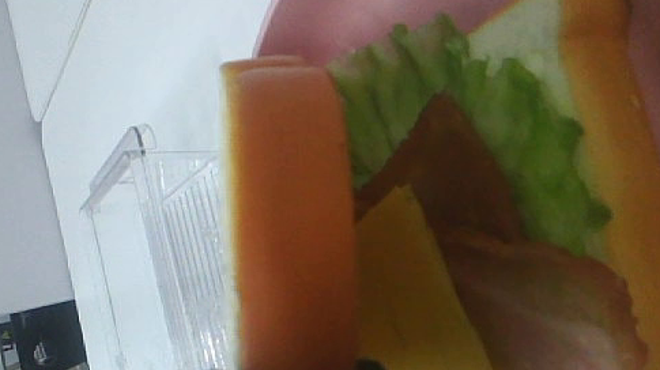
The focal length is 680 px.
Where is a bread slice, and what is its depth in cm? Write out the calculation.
Position in the image: (289, 165)
Edge pixels: (236, 318), (355, 310)
Apparent size = sqrt((355 - 236)**2 + (318 - 310)**2) = 119 px
Actual size ~ 1.8 cm
Depth = focal length * actual size / apparent size = 680 * 1.8 / 119 = 10.3 cm
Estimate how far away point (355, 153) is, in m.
0.201
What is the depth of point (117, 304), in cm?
48.3
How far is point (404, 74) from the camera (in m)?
0.177
